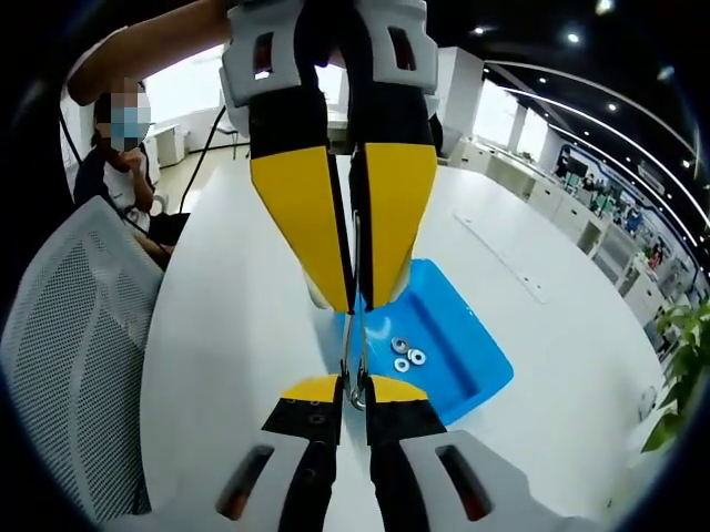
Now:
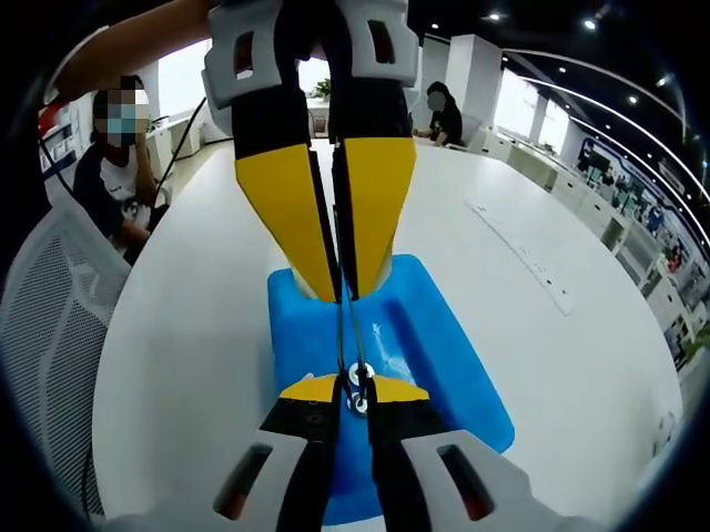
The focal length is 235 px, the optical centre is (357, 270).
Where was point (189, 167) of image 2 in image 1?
[174, 176]
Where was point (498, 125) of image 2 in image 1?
[478, 136]
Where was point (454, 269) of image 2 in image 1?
[452, 271]
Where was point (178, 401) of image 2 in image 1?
[247, 388]
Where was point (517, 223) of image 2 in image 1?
[498, 232]
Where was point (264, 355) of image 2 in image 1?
[323, 339]
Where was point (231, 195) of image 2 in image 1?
[251, 207]
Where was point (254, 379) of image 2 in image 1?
[319, 359]
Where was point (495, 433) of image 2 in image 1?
[501, 374]
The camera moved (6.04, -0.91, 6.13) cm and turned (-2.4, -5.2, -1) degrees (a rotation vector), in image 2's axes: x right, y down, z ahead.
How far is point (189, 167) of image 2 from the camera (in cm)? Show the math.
In image 1: (174, 176)
Lens distortion: too large to triangulate
Estimated depth ≈ 248.4 cm
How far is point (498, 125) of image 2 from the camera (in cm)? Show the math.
In image 1: (478, 136)
Lens distortion: too large to triangulate
Estimated depth ≈ 331.8 cm
